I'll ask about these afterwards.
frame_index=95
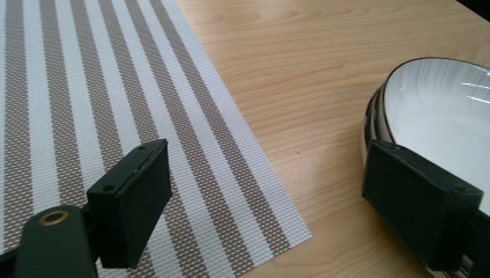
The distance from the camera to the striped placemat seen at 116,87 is 0.176 m.
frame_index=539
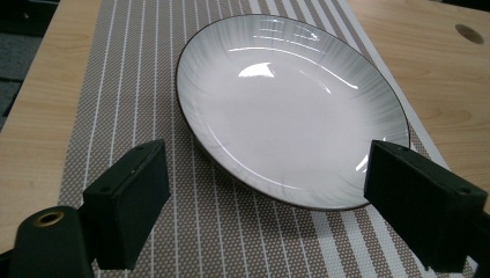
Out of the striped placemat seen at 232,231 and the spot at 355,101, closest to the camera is the striped placemat seen at 232,231.
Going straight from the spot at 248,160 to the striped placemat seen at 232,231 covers 0.050 m.
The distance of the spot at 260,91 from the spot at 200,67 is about 0.055 m.
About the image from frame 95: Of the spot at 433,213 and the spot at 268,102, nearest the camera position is the spot at 433,213.
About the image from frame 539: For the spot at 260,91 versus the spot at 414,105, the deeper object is the spot at 414,105.
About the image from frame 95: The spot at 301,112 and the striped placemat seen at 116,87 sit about 0.137 m from each other.
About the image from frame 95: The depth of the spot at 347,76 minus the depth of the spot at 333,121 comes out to 0.037 m.
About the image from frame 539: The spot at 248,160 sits 0.179 m from the camera.
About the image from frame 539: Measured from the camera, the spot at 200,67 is 0.192 m away.
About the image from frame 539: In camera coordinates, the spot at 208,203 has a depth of 0.157 m.
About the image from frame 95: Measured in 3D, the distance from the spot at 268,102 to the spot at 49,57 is 0.164 m.
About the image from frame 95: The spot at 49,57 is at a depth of 0.180 m.
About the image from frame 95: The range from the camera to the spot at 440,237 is 0.065 m.
